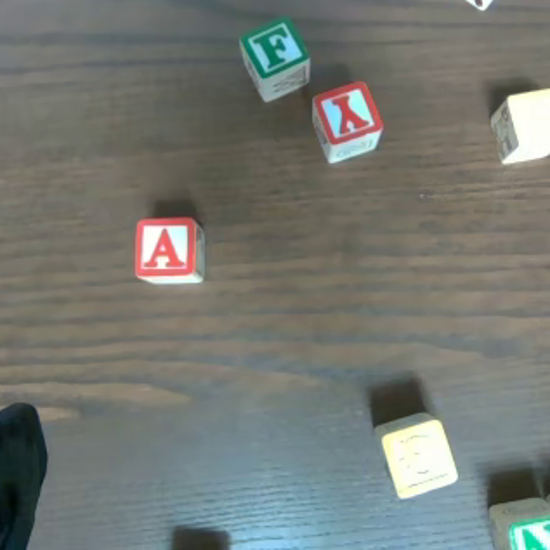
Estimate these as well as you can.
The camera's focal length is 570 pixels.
Taking the yellow-faced cube located at [413, 436] as reference, the green-lettered cube located at [275, 49] appears on the left side in the photo.
For the green-lettered cube located at [275, 49] versus the yellow-faced cube located at [413, 436] in the camera frame, the vertical direction is up.
